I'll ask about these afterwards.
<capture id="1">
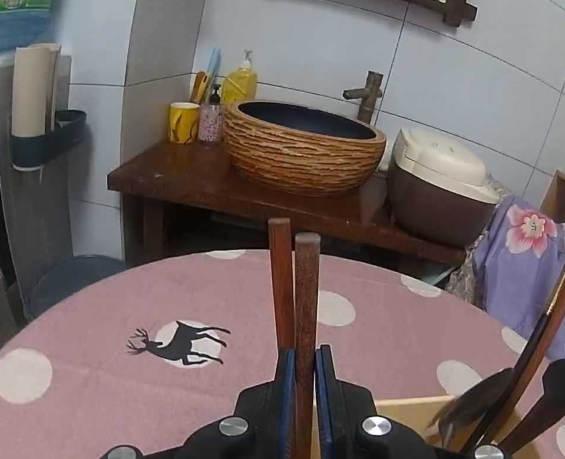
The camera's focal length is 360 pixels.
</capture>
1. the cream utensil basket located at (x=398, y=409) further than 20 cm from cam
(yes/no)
No.
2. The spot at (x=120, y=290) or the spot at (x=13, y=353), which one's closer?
The spot at (x=13, y=353).
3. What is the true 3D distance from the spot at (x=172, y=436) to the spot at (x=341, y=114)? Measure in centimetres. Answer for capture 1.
I get 99.9 cm.
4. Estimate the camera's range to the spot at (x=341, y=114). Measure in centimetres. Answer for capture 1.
It's 106.5 cm away.
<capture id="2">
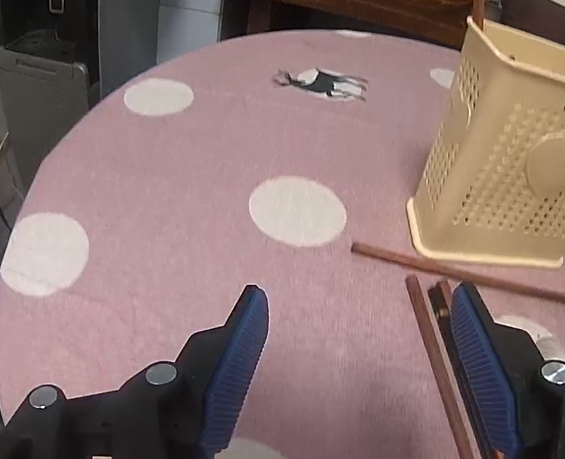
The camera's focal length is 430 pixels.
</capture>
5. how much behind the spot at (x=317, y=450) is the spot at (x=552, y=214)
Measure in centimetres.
I'd say 5.7 cm.
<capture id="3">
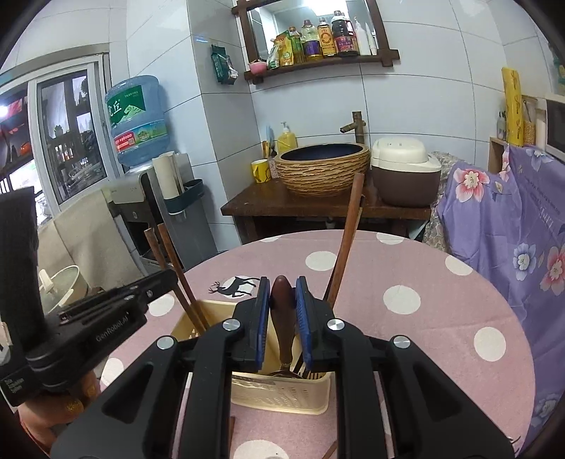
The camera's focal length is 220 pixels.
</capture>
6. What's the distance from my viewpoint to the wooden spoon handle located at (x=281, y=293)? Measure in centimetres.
Roughly 11.7 cm from the viewpoint.
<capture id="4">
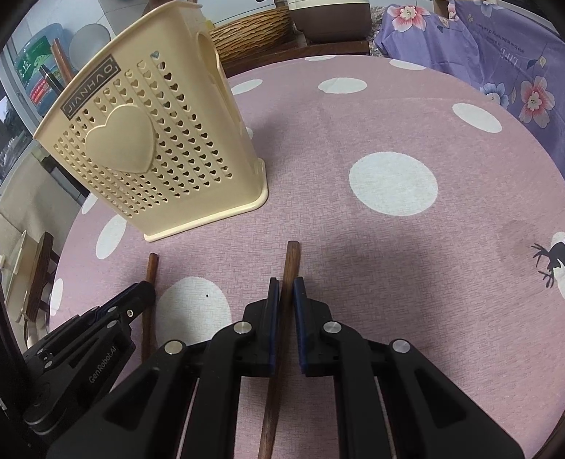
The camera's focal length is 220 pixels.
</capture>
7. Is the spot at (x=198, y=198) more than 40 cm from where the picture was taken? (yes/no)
No.
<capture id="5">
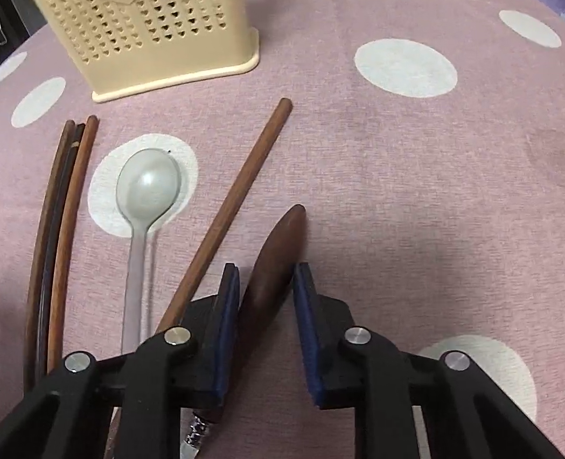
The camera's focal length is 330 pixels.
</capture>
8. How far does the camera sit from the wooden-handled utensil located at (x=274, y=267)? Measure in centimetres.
About 12.9 cm from the camera.
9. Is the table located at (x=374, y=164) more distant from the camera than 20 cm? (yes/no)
No.
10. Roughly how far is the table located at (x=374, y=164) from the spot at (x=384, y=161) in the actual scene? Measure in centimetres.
0.6 cm
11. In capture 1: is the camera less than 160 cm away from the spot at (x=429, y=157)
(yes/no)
Yes.
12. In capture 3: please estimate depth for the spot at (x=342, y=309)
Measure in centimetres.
It's roughly 34.5 cm from the lens.
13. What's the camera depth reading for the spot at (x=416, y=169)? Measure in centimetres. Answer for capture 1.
65.1 cm from the camera.
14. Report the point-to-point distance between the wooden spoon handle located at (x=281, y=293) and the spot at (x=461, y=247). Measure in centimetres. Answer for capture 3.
Just about 66.2 cm.
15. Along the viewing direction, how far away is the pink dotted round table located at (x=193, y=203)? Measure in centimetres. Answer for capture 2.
Estimated at 30.5 cm.
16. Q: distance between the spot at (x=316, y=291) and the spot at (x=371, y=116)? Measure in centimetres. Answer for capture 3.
Around 90.2 cm, point to point.
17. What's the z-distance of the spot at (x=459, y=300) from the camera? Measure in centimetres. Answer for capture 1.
It's 53.1 cm away.
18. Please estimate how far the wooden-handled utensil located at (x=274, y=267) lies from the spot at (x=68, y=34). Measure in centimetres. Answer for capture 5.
Straight line: 19.9 cm.
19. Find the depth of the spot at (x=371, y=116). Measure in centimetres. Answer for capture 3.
I'd say 88.2 cm.
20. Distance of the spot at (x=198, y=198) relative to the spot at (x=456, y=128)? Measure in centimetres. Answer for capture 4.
26.4 cm
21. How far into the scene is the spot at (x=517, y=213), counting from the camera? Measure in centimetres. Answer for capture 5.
I'd say 13.4 cm.
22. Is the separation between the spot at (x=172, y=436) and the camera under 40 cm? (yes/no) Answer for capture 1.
Yes.
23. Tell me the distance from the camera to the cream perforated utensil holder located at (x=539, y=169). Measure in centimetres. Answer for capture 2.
It's 22.2 cm away.
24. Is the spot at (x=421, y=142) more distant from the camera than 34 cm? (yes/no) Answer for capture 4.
No.
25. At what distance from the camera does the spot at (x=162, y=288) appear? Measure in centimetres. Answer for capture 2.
The camera is 25.3 cm from the spot at (x=162, y=288).
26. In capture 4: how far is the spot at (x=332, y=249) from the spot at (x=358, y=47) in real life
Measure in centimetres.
It comes to 64.4 cm.
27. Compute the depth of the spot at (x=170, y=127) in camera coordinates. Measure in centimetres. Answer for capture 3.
Depth: 83.8 cm.
